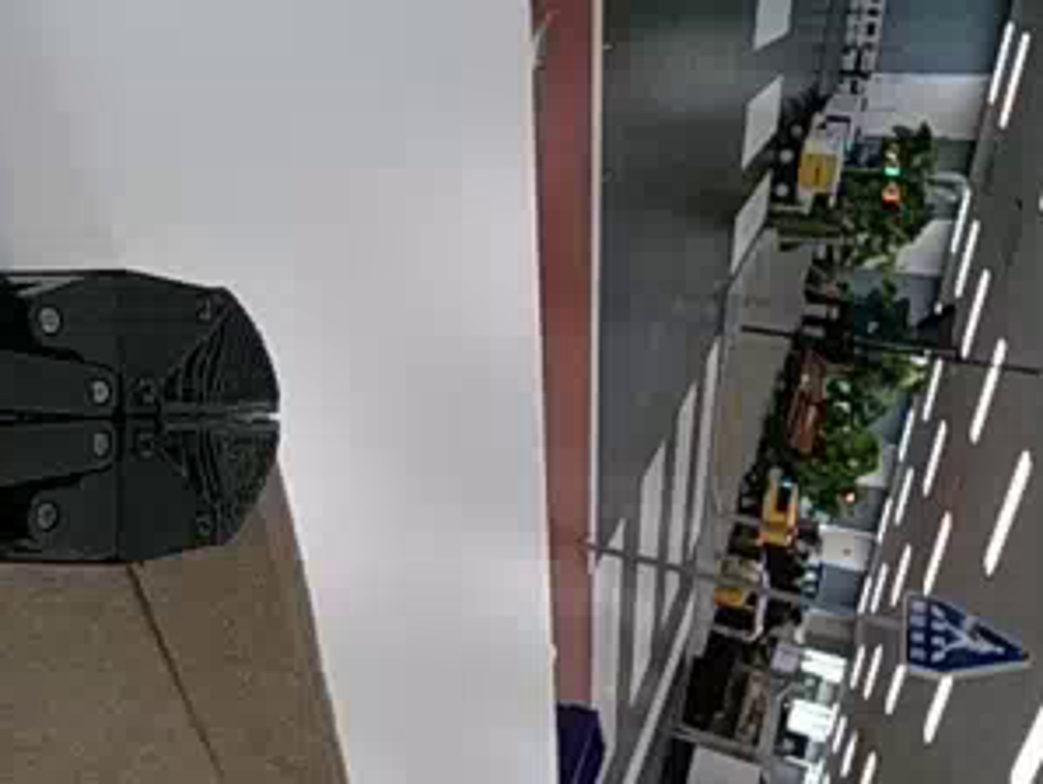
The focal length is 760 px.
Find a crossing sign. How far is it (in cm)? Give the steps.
Position in the image: (957, 649)
Edges: (904, 635), (1006, 635)
Size in pixels = 1006 - 904 = 102 px
True size ≈ 45.3 cm
Depth = focal length × true size / size in pixels = 760 × 45.3 / 102 = 337.5 cm
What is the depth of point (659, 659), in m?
7.035
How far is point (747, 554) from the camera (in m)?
9.524
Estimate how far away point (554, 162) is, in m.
2.823
